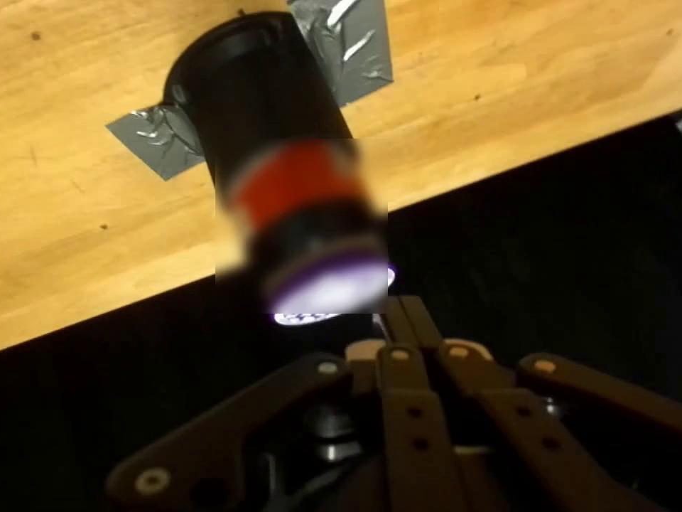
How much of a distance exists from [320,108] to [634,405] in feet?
0.69

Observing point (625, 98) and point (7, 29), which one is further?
point (625, 98)

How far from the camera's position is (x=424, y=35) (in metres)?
0.34

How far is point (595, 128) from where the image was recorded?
1.765 feet

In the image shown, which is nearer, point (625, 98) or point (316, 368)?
point (316, 368)

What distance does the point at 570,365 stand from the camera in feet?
0.41

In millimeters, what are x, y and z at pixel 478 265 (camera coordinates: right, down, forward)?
(222, 16, 866)

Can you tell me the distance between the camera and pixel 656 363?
2.610 feet

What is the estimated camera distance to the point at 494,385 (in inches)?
4.53

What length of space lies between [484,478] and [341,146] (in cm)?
20.6

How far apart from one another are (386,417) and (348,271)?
14.6 centimetres

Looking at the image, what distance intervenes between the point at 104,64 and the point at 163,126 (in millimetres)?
55

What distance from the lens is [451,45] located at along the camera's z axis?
355 mm

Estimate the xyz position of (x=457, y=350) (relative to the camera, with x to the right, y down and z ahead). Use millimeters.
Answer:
(29, 23, 132)

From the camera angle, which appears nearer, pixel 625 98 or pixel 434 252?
pixel 625 98

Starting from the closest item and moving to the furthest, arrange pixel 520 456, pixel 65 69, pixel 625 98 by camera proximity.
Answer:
pixel 520 456
pixel 65 69
pixel 625 98

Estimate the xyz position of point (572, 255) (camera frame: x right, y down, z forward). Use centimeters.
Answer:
(36.9, 0.0, 86.5)

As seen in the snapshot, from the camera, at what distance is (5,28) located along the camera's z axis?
0.736ft

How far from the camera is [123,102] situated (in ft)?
0.94

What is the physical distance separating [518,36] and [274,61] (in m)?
0.20

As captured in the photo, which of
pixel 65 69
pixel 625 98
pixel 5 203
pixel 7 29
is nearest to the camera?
pixel 7 29

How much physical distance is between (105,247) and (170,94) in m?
0.18

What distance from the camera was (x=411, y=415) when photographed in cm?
9.7
